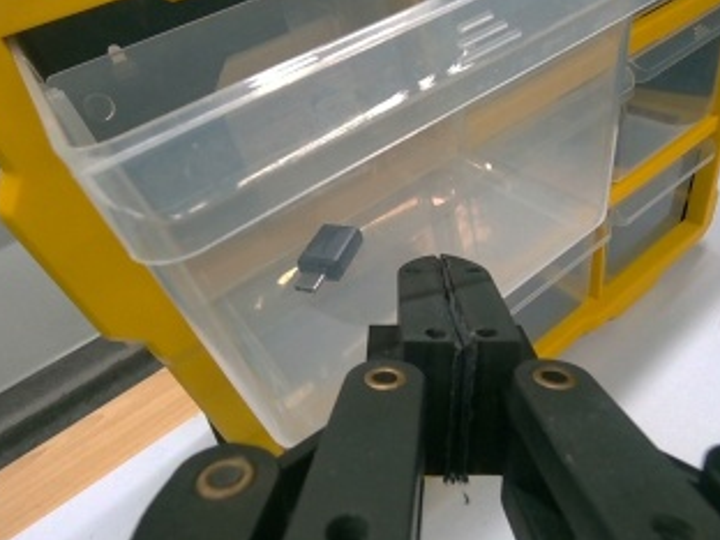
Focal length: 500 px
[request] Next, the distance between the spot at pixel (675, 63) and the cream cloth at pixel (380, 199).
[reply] I don't see a cream cloth.
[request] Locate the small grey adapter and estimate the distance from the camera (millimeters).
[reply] (328, 257), 146 mm
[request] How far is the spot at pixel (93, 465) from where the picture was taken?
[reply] Approximately 423 mm.
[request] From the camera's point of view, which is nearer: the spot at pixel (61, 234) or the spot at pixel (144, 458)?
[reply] Looks like the spot at pixel (61, 234).
